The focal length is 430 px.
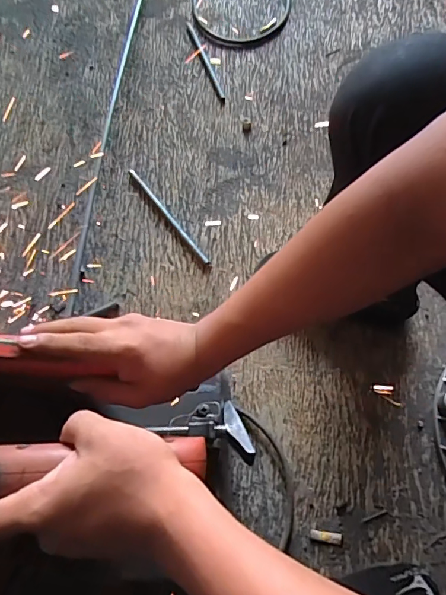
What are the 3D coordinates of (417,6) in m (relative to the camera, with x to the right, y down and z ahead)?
(0.455, -0.680, 0.894)

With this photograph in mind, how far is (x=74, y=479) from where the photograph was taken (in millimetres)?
282

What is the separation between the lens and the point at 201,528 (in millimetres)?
260

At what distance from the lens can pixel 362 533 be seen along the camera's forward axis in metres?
0.618

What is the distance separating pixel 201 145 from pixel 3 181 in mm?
391

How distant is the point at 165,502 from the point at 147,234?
575 mm

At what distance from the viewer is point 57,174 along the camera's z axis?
0.847 m

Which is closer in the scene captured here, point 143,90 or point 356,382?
point 356,382

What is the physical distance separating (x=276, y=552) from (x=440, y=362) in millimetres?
514

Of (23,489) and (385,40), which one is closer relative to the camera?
(23,489)

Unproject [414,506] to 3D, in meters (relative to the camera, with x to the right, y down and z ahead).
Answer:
(0.266, 0.284, 0.619)

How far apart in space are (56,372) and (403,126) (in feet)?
1.040

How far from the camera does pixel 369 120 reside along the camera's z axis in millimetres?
273

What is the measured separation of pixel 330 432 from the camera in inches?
25.93

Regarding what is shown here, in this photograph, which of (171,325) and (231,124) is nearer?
(171,325)

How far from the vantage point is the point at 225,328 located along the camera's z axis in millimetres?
362

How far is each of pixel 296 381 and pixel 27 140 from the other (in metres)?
0.719

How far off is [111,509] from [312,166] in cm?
68.6

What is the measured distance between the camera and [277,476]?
2.139 feet

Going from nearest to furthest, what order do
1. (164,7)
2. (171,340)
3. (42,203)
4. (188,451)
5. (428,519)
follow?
(188,451)
(171,340)
(428,519)
(42,203)
(164,7)

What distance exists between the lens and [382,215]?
251 mm

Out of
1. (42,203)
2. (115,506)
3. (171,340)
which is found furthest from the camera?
(42,203)

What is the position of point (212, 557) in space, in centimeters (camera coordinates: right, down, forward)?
(-0.4, 13.5, 24.9)
